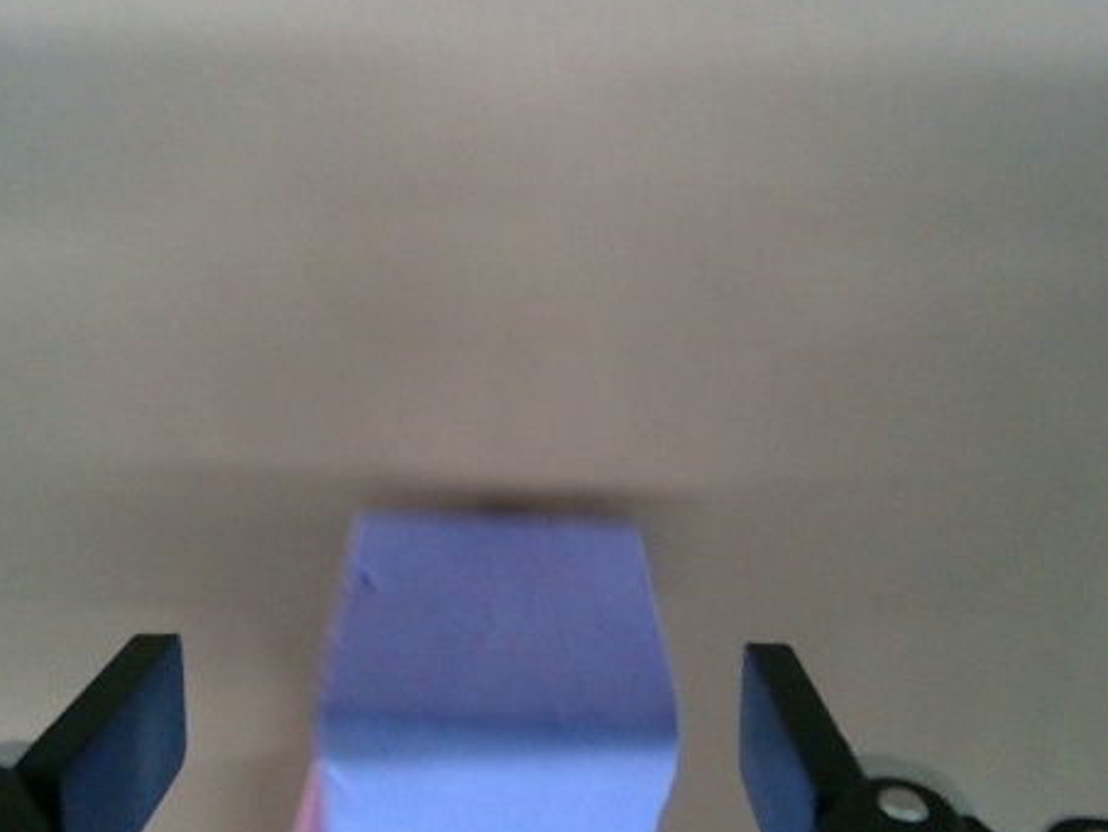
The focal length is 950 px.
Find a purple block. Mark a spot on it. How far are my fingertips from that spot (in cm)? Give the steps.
Where the fingertips would meet: pixel (464, 689), depth ≈ 16.4 cm
Purple block: pixel (502, 679), depth ≈ 15.2 cm
Ahead = object depth - fingertip depth = 15.2 - 16.4 = -1.2 cm
Right of the fingertips ≈ 0.7 cm
Down from the fingertips ≈ -0.6 cm
Straight-line distance = sqrt(ahead^2 + right^2 + down^2) = sqrt((-1.2)^2 + 0.7^2 + (-0.6)^2) = 1.5 cm
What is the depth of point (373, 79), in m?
0.16
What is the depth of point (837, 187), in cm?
16.9
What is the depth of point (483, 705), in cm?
14.6
